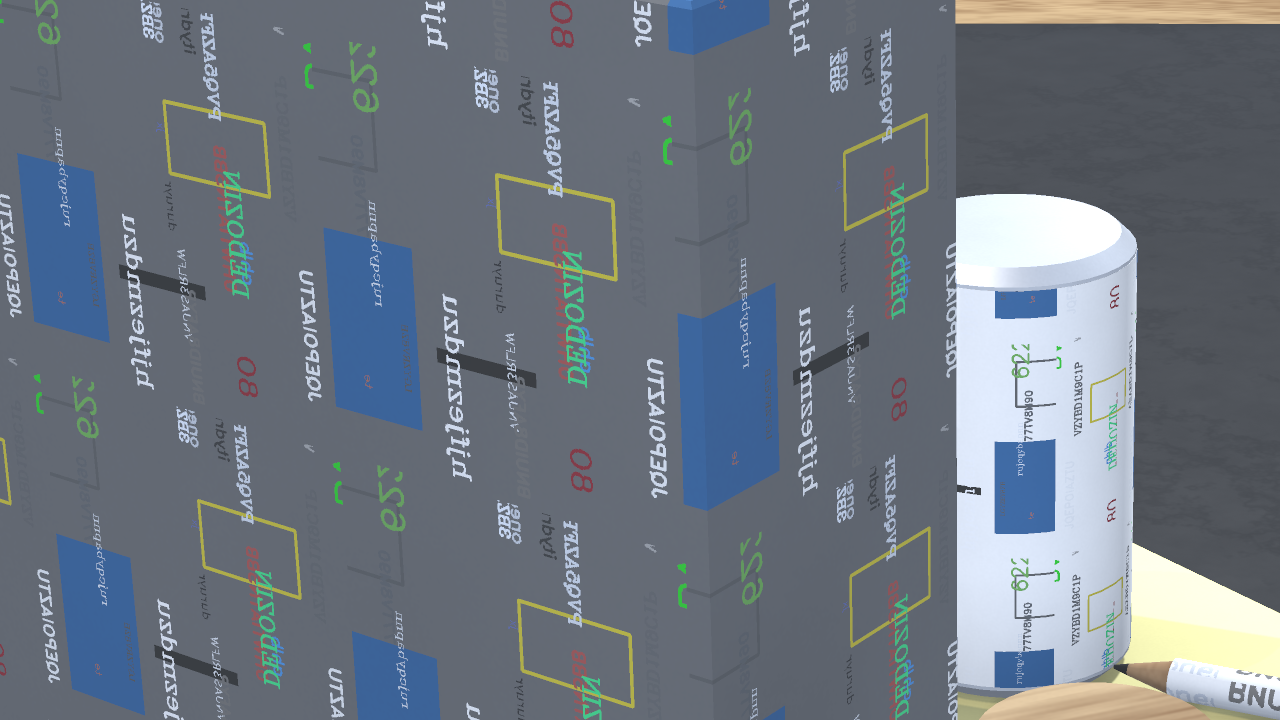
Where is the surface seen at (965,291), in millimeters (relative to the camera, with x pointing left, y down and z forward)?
(-83, -17, 916)

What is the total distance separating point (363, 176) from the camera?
18.54 inches

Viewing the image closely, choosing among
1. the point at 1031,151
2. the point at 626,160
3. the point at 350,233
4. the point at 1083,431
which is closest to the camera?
the point at 626,160

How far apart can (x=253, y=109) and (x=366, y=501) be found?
0.056 meters

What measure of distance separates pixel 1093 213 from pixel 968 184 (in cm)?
275.1

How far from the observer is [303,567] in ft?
1.648

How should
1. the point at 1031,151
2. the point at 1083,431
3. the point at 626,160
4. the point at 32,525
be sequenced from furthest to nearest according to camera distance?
the point at 1031,151, the point at 1083,431, the point at 32,525, the point at 626,160

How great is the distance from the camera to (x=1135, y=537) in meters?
2.863

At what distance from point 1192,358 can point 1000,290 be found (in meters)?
2.340

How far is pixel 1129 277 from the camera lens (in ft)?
3.051

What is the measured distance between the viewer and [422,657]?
0.493 m

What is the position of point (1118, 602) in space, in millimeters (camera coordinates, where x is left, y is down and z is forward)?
(-128, 65, 960)

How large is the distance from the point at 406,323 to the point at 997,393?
46.5 centimetres

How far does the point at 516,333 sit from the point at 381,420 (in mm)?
30

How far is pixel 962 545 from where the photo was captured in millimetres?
942

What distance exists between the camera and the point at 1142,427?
307.3 centimetres

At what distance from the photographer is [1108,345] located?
0.928m

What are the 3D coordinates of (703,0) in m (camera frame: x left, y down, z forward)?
(-0.008, -0.043, 0.429)

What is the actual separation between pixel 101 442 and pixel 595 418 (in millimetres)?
96

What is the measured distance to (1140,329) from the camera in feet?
10.791

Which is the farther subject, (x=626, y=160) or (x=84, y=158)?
(x=84, y=158)

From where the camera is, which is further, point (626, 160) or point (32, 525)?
point (32, 525)

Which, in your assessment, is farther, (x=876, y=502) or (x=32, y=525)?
(x=32, y=525)
